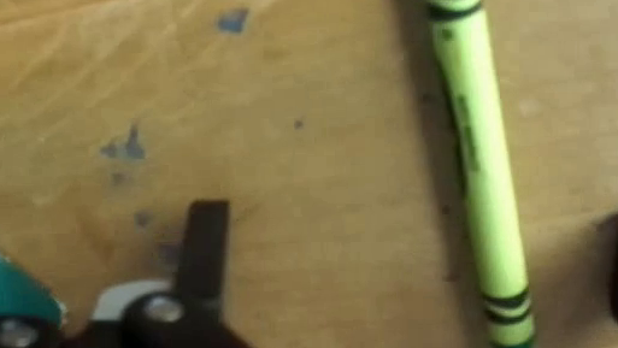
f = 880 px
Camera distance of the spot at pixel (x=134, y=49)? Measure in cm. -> 15.1 centimeters
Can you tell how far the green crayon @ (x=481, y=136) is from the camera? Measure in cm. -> 15.3 centimeters
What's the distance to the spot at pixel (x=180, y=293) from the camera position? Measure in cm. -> 12.4 centimeters
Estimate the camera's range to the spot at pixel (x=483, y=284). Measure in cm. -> 16.9 centimeters
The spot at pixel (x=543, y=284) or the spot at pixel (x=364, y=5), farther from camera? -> The spot at pixel (x=543, y=284)
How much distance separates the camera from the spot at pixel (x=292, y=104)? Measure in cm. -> 15.5 centimeters
